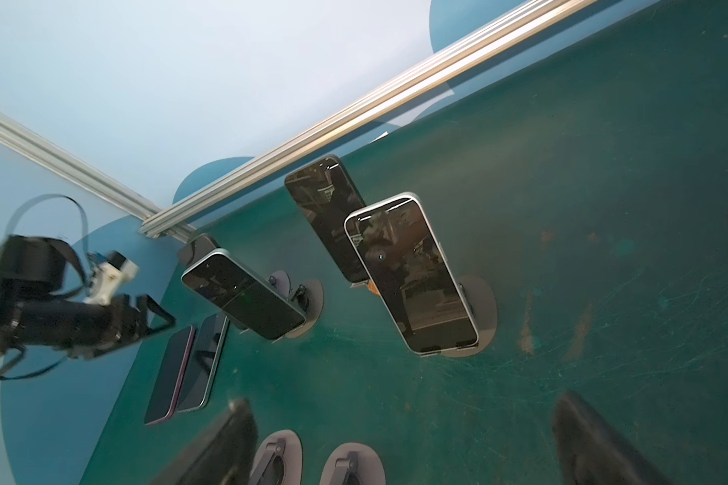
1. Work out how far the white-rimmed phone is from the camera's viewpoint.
28.7 cm
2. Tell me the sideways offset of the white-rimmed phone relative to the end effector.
1.7 cm to the right
